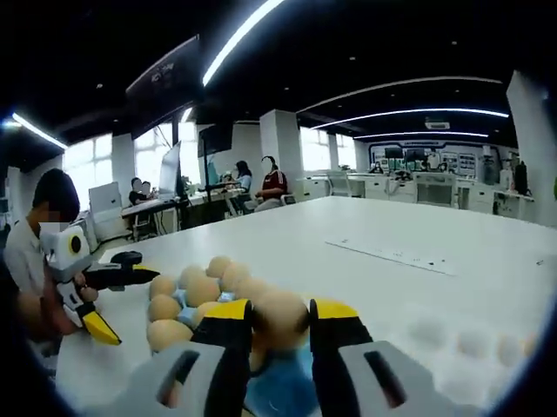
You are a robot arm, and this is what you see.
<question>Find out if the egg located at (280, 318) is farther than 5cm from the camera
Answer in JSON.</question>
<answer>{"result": true}</answer>
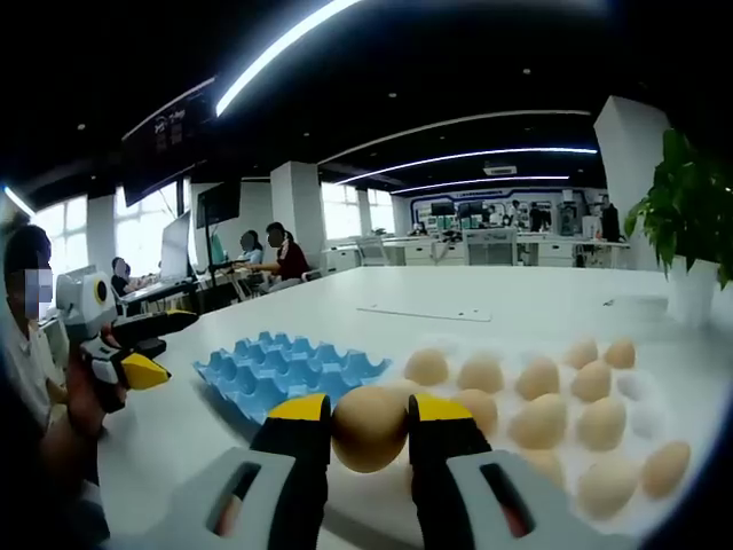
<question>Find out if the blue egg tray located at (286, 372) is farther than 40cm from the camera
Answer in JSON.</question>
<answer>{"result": false}</answer>
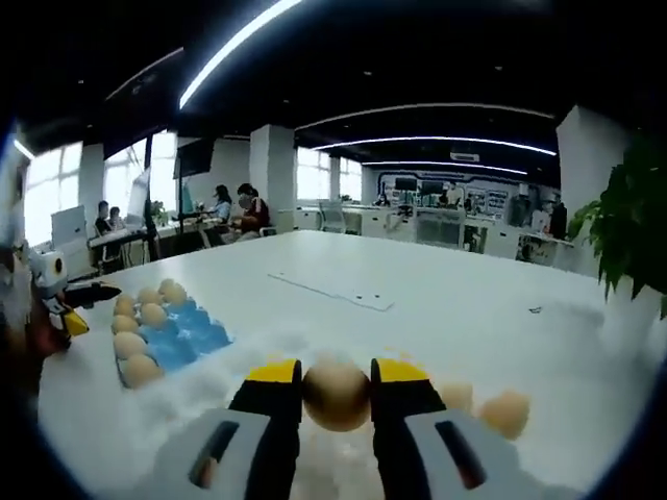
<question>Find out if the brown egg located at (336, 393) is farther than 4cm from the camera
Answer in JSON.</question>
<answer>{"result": true}</answer>
